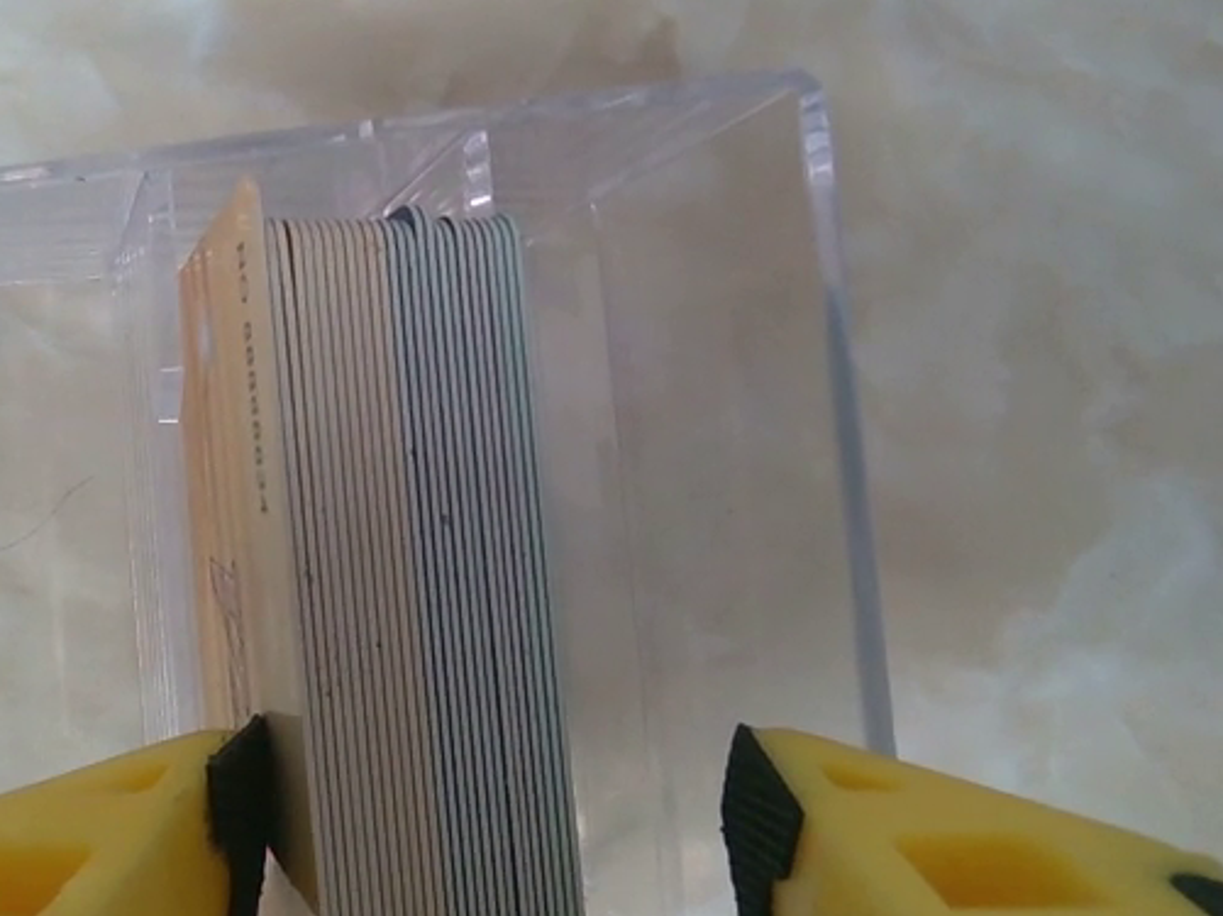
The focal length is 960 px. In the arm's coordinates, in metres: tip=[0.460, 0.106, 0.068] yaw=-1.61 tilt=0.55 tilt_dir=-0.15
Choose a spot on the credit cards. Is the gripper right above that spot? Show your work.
Credit cards: at (394, 550)
Going straight down, the gripper lands at: (497, 776)
Gap right in the image ≈ -0.010 m
Gap up in the image ≈ 0.023 m
Image right, in the arm's axes = (cos(yaw), sin(yaw)) = (cos(-1.61), sin(-1.61)) = (-0.039, -0.999)
Image up, in the arm's axes = (-sin(yaw), cos(yaw)) = (0.999, -0.039)
Move = gap right × image right + gap up × image up = -0.010 × (-0.039, -0.999) + 0.023 × (0.999, -0.039) = (0.023, 0.009) m
Goal = tip + move = (0.460, 0.106) + (0.023, 0.009) = (0.483, 0.115) m
Length of the move = √(0.023² + 0.009²) = 0.025 m
Lined up (within 0.02 m)? 0.025 ≥ 0.02, so no
